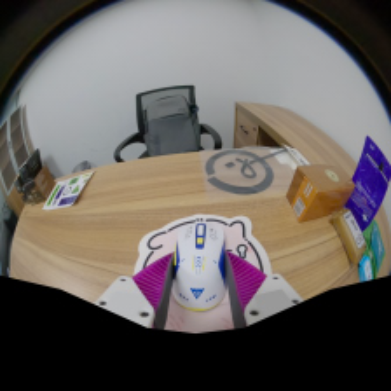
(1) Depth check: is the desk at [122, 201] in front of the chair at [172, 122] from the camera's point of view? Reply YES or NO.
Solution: YES.
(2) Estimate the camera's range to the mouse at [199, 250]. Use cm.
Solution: Looks like 15.9 centimeters.
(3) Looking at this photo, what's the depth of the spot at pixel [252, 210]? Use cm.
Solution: Approximately 25.5 centimeters.
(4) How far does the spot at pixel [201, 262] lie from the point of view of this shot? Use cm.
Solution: Around 14.9 centimeters.
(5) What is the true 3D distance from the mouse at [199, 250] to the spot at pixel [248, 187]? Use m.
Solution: About 0.186 meters apart.
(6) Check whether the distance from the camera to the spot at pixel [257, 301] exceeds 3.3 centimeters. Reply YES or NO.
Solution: YES.
